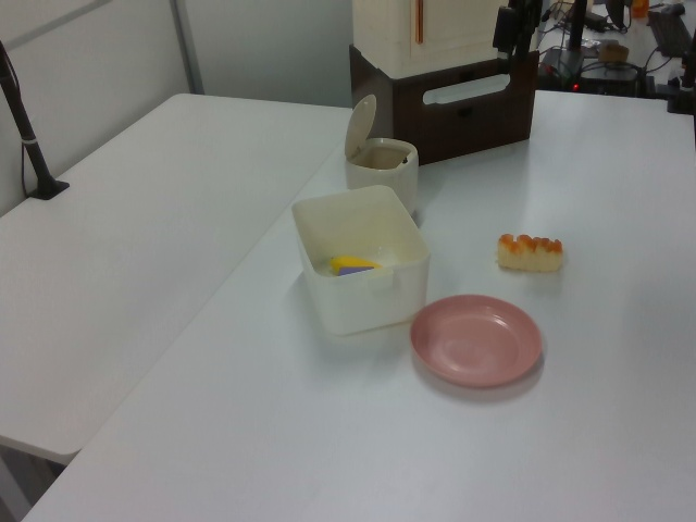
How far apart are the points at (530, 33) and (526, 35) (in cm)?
0.6
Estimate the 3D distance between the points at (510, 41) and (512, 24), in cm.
2.7
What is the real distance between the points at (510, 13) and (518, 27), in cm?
5.3
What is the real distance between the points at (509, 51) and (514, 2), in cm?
7.1
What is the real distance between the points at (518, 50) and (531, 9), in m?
0.089
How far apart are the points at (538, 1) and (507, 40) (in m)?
0.133
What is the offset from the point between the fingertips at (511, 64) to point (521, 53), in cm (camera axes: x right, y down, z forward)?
2.3, -2.6, 2.7
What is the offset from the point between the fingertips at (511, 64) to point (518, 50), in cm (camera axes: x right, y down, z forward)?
1.8, -3.2, 2.7
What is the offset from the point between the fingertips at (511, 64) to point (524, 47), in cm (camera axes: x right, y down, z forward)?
2.6, -3.5, 1.8
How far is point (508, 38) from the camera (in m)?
1.000
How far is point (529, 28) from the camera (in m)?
1.085
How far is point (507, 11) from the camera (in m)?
0.987
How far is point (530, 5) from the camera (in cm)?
103.9
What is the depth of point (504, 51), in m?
1.029
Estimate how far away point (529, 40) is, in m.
1.102
